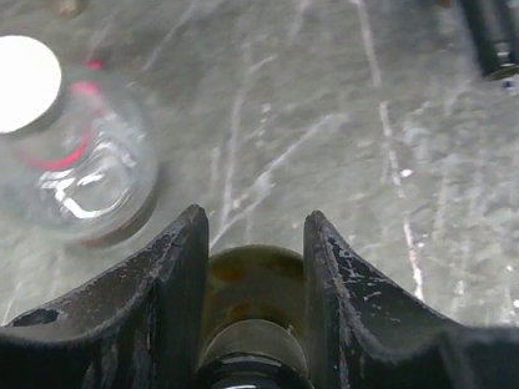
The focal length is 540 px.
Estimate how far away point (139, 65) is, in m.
0.431
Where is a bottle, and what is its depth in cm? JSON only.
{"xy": [34, 130], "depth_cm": 18.4}
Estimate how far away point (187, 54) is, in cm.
44.1
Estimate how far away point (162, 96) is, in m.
0.428
